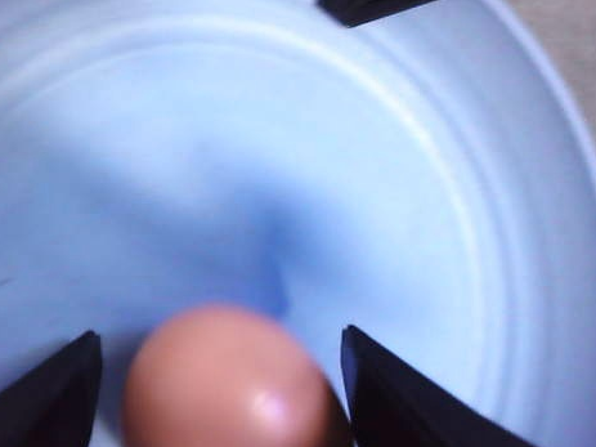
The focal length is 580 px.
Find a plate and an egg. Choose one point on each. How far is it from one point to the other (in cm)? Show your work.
Plate: pixel (187, 86), depth ≈ 15.7 cm
Egg: pixel (227, 423), depth ≈ 9.8 cm
Gap in the image plane ≈ 6.9 cm
Depth gap = 15.7 − 9.8 = 5.9 cm
Distance = √(gap in the image plane² + depth gap²) = √(6.9² + 5.9²) = 9.1 cm
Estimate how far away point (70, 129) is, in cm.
14.6
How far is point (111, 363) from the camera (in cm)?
14.2
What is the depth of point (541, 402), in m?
0.160
